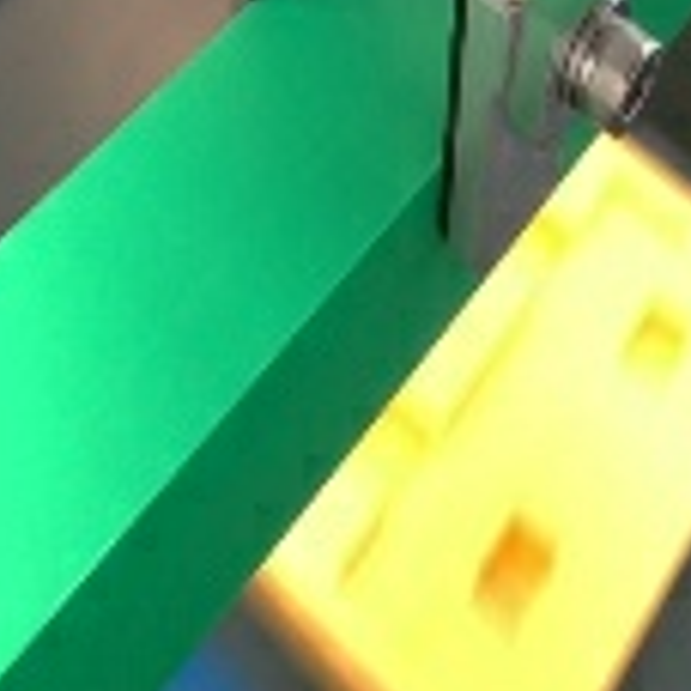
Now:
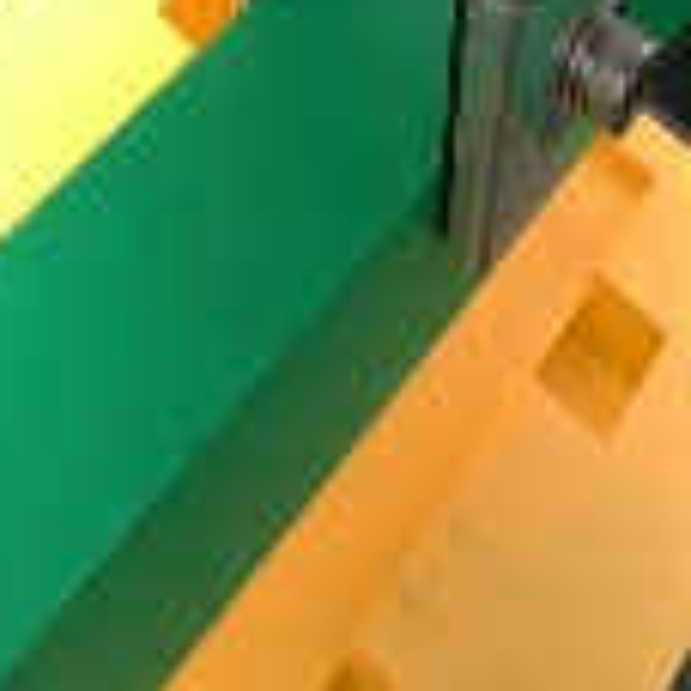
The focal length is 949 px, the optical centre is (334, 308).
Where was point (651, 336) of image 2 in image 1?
[683, 318]
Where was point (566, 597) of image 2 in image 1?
[633, 467]
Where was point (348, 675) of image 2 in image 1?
[509, 518]
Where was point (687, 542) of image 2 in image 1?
out of view
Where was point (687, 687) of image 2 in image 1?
out of view
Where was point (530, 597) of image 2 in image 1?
[612, 468]
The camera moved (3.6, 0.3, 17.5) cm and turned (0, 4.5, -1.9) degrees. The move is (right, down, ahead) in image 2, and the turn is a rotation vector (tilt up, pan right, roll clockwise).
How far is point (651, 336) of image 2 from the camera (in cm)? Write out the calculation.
Match in image 1: (683, 318)
Lens distortion: small
With the camera's turn undone = (683, 318) rotated by (0, -4.5, 1.9) degrees = (600, 328)
Disparity in x = 600 − 651 = -51 px
Pixels from centre = 600 − 334 = 266 px
Depth = (focal length × move right − pixels from centre × move ahead) / disparity = (949 × 3.6 − 266 × 17.5) / (-51) = (3416.4 − 4655) / (-51) = -1238.6 / (-51) = 24.3 cm
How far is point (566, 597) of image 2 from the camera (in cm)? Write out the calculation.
Match in image 1: (633, 467)
Lens distortion: small, but non-square pixels can throw off triangulation
Depth by eye ≈ 21.6 cm
